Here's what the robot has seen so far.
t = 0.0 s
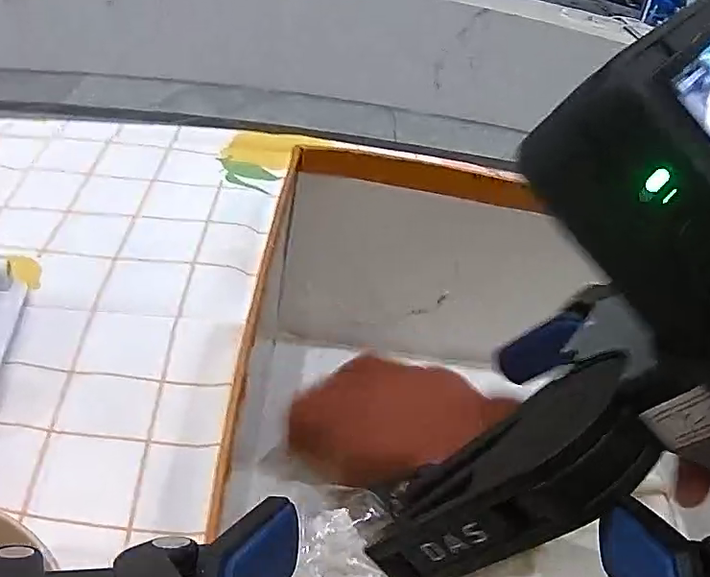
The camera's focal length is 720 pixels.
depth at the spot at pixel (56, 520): 27.2cm.
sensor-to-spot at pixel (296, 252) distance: 35.5cm.
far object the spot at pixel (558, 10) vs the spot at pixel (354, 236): The spot at pixel (558, 10).
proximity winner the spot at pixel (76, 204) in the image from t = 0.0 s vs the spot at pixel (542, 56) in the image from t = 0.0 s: The spot at pixel (76, 204) in the image from t = 0.0 s.
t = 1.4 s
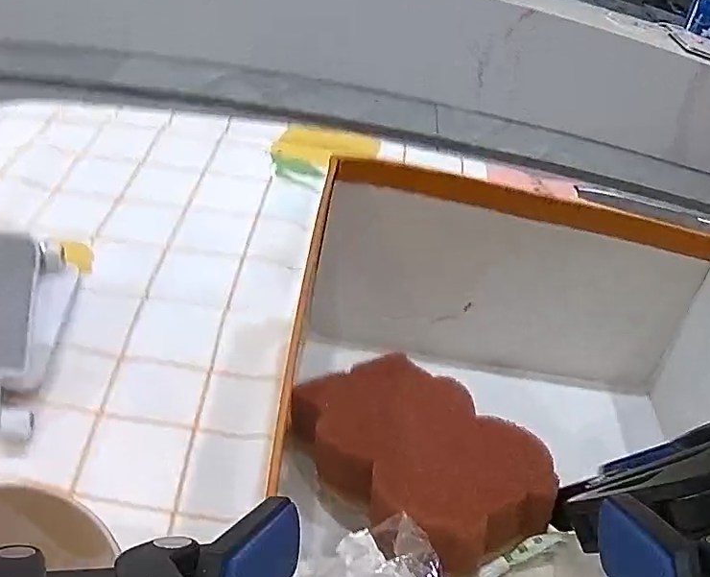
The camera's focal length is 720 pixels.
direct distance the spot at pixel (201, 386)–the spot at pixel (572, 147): 151.5cm.
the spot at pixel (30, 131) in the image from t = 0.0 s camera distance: 52.2cm.
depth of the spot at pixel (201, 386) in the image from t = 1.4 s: 35.6cm.
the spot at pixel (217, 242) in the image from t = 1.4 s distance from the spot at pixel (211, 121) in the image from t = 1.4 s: 16.1cm.
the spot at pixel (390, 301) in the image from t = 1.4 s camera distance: 37.3cm.
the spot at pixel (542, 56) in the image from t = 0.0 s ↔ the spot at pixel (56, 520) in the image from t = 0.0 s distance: 161.0cm.
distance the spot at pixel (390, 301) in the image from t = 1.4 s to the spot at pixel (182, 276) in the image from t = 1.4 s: 13.0cm.
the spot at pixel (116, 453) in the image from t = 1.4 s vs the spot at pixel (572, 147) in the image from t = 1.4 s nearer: The spot at pixel (116, 453) in the image from t = 1.4 s.
